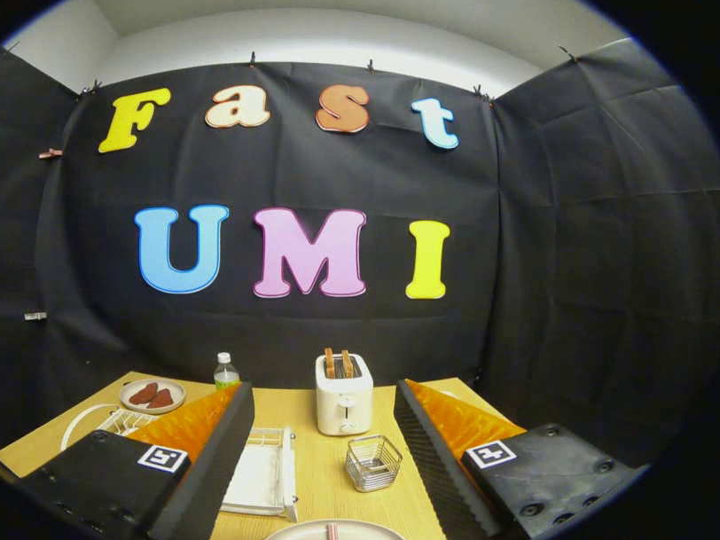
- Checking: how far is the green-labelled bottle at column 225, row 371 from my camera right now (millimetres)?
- Estimated at 571 millimetres.
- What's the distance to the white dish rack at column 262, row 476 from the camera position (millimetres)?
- Roughly 374 millimetres from the viewpoint.
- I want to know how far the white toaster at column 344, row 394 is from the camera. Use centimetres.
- Depth: 53.8 centimetres.
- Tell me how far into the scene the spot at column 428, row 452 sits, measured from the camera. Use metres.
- It's roughly 0.082 metres from the lens.
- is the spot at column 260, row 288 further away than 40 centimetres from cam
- Yes.
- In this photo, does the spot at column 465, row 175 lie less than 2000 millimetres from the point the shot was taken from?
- Yes.
